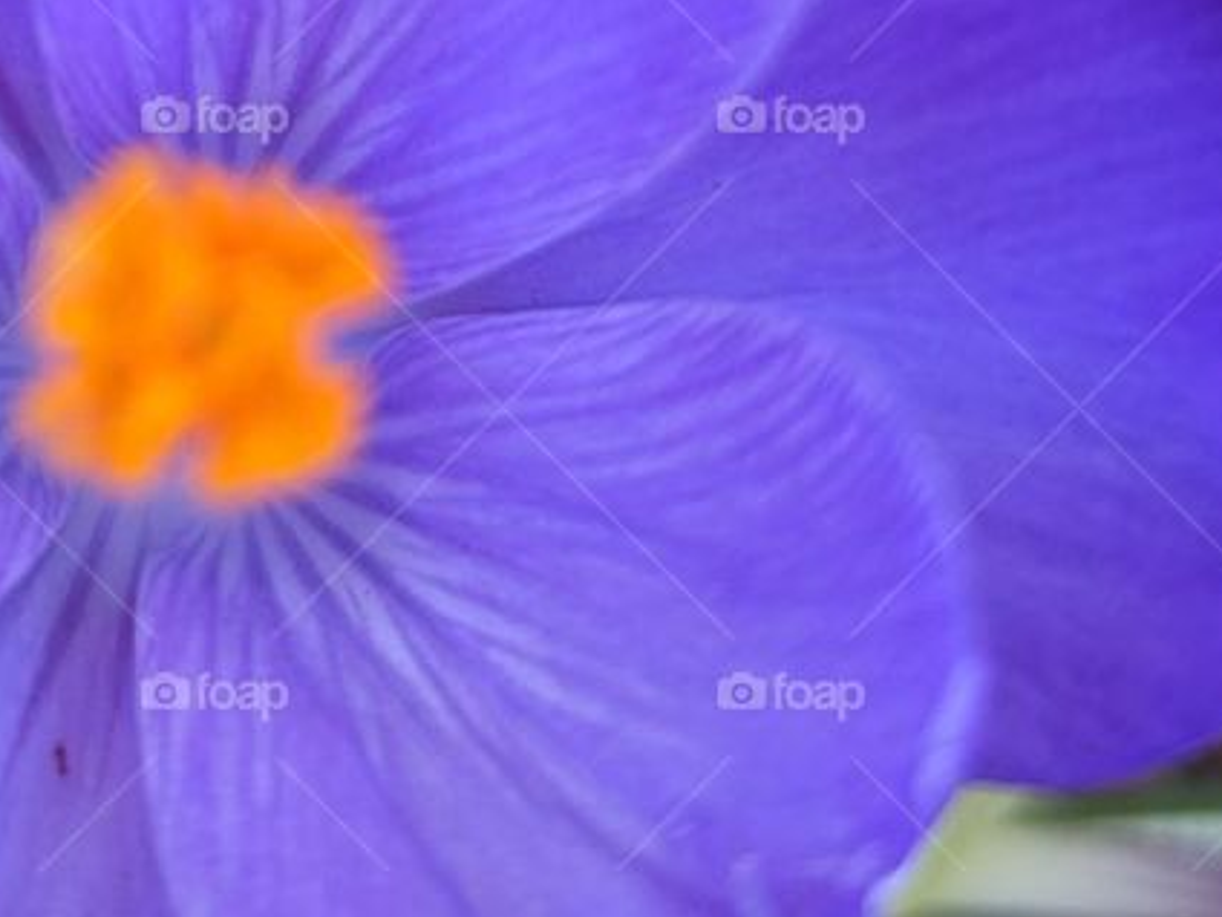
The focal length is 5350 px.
Operator: the depth at the crocus petal at (x=1082, y=298) (m)?
Robot: About 0.167 meters
Operator: In this photo, does the blooming crocus at (x=211, y=304) lie less than 0.3 meters from the point the shot was taken from? Write 1 for yes and 0 for no.
Robot: 1
Operator: Camera-to-point (x=1139, y=338) range (m)?
Robot: About 0.167 meters
